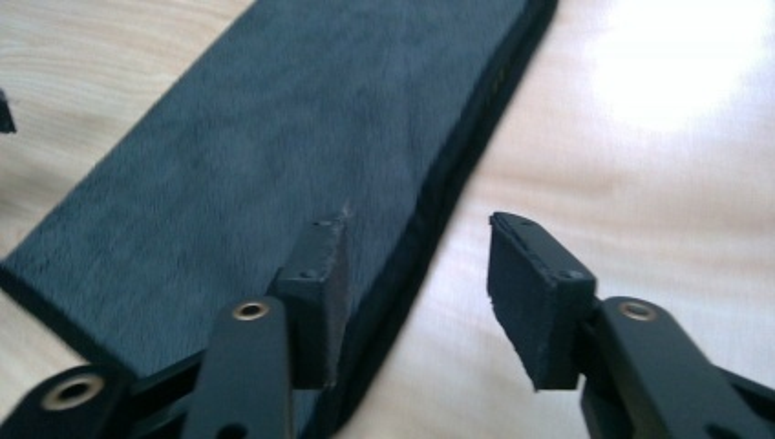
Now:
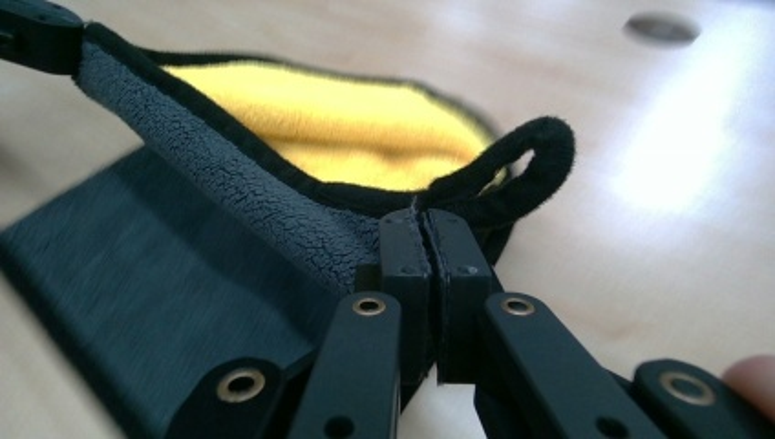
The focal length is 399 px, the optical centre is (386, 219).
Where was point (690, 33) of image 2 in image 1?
out of view
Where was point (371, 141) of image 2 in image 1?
hidden
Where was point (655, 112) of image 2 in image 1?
out of view
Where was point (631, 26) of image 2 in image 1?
out of view
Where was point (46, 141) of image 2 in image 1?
[49, 151]
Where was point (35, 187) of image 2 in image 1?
[52, 193]
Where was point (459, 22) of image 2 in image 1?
out of view
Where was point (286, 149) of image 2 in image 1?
hidden
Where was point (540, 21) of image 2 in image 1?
out of view
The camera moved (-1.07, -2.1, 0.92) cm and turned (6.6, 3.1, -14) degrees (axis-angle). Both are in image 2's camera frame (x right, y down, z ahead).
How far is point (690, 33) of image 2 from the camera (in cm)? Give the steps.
Match in image 1: out of view, so can't triangulate
Depth by eye ~ 29.9 cm
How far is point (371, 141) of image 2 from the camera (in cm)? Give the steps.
Match in image 1: hidden, so can't triangulate
Depth by eye ~ 18.8 cm
